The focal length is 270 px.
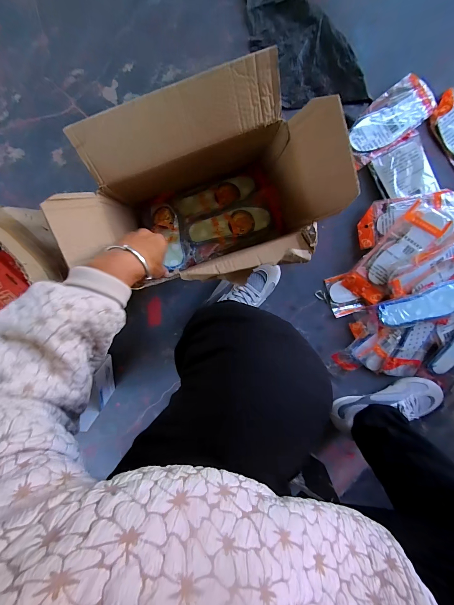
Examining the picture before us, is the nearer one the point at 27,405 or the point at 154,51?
the point at 27,405

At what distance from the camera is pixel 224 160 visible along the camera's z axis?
51.1 cm

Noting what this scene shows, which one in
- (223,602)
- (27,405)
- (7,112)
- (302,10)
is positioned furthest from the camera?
(7,112)

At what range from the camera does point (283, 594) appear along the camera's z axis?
0.124 m

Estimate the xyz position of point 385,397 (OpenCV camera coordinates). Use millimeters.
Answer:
(354, 214, 594)

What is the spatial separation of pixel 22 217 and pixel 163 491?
1.431 feet

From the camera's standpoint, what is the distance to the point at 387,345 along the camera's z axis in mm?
602

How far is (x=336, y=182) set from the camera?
342 millimetres

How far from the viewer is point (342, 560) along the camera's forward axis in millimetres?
159

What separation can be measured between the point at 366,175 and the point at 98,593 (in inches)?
26.67

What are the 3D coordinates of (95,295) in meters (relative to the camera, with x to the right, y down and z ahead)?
(-0.132, -0.007, 0.265)

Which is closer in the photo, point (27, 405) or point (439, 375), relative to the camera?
point (27, 405)

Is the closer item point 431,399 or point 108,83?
point 108,83

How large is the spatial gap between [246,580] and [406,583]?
11.5cm

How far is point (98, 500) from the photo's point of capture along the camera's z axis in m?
0.120

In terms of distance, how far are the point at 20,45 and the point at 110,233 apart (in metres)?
0.490

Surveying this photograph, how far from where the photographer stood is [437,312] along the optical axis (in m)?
0.551

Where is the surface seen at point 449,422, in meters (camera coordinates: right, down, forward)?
(0.489, 0.265, 0.584)

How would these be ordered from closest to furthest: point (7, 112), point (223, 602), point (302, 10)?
point (223, 602) → point (302, 10) → point (7, 112)

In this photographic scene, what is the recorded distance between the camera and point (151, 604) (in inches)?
3.67

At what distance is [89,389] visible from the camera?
0.259m

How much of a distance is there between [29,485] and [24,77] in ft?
2.418

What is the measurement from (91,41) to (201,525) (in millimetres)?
772
